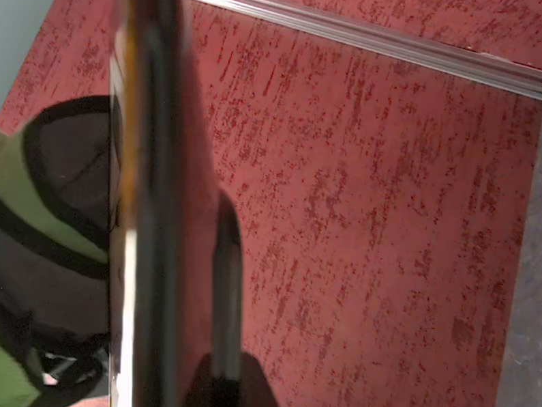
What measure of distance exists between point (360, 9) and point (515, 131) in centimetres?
32.8

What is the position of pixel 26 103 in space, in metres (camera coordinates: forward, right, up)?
(0.840, -0.493, 0.184)

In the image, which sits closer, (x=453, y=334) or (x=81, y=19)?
(x=453, y=334)

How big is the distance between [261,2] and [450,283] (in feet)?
1.846

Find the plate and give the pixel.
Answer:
[146,217]

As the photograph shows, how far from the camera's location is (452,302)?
0.819 metres

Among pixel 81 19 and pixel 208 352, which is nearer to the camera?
pixel 208 352

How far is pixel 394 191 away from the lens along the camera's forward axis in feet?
2.761

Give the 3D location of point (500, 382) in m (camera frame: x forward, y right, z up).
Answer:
(0.738, 0.303, -0.217)

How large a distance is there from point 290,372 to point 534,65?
2.073 feet

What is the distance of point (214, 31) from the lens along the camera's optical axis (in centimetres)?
87.8

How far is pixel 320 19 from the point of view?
33.82 inches

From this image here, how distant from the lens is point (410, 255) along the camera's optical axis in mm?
827

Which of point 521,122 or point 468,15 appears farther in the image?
point 521,122

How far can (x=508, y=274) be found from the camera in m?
0.829

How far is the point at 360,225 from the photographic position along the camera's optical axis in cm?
83.1

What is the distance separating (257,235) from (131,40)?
2.515 ft

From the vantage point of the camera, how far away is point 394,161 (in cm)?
84.9
